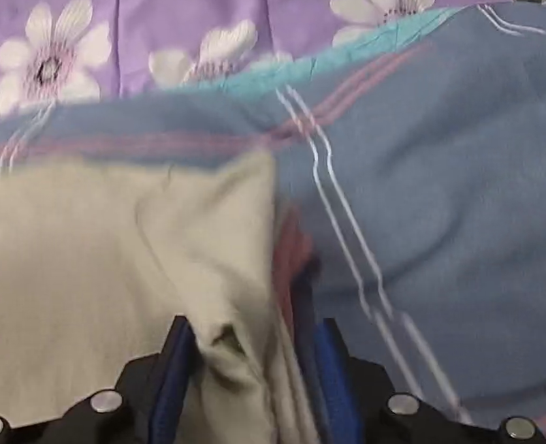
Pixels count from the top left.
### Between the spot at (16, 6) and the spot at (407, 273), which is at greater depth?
The spot at (16, 6).

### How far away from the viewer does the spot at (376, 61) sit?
~351 millimeters.

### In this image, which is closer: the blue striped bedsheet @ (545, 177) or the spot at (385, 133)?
The blue striped bedsheet @ (545, 177).

